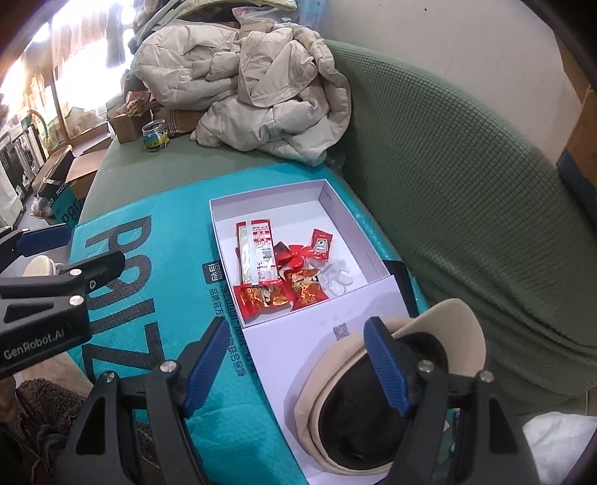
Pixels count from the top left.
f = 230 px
In three-dimensional space, how far apart are point 453,226 and point 276,103?
Options: 173.9 inches | 19.0 inches | 39.7 inches | 83.1 inches
19.0 inches

Let me know the depth of point 276,103.
Options: 9.7 inches | 5.0 inches | 36.3 inches | 18.8 inches
18.8 inches

Is the distance from the camera to point 351,314 greater than the distance to point 309,124?
Options: No | Yes
No

Point 249,93 and point 453,226: which one is nearer to the camera?
Options: point 453,226 | point 249,93
point 453,226

What is the depth value of point 490,242?
Options: 1.0 inches | 9.5 inches | 4.4 inches | 2.1 inches
9.5 inches

Could you tell me how far apart point 490,242 and point 351,314 really are?
Options: 4.2 inches | 2.0 inches | 9.1 inches
9.1 inches

the camera and point 281,262 less than 20 inches apart?
Options: No | Yes
Yes

